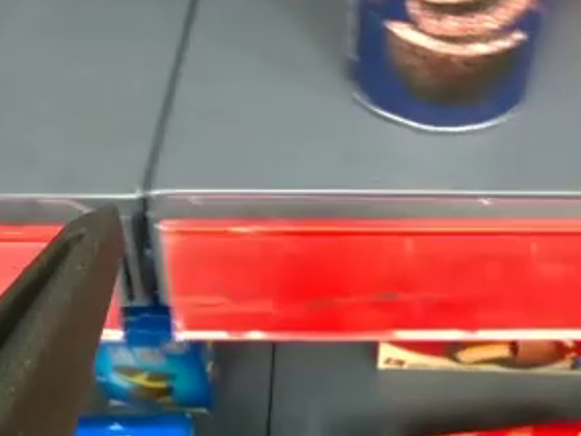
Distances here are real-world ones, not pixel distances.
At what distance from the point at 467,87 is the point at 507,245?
0.052 meters

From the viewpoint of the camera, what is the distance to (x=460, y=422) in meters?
0.532

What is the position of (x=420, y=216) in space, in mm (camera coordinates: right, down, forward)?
(40, 0, 203)

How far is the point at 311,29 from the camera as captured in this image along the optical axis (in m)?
0.264

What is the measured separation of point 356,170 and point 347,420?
380mm

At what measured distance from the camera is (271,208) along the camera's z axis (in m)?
0.206

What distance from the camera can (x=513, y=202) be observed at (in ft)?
0.655

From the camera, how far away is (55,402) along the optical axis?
0.305ft

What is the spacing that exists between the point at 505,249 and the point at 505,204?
14 mm

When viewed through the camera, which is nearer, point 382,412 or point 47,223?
point 47,223

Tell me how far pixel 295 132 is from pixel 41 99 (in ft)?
0.306

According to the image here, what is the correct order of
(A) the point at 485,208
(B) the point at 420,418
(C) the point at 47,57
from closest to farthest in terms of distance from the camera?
(A) the point at 485,208 → (C) the point at 47,57 → (B) the point at 420,418

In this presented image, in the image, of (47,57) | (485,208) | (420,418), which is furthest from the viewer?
(420,418)

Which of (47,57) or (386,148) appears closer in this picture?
(386,148)

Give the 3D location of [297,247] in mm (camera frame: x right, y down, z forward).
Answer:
(2, 9, 202)

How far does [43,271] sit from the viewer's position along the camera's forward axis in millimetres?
103

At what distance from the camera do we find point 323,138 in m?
0.223

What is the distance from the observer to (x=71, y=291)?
0.100m

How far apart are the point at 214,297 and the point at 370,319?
0.051 metres

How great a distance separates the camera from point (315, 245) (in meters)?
0.201

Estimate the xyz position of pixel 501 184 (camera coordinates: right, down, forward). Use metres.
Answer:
(0.066, -0.010, 0.205)

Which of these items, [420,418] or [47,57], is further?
[420,418]

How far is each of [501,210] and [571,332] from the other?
5.0 cm
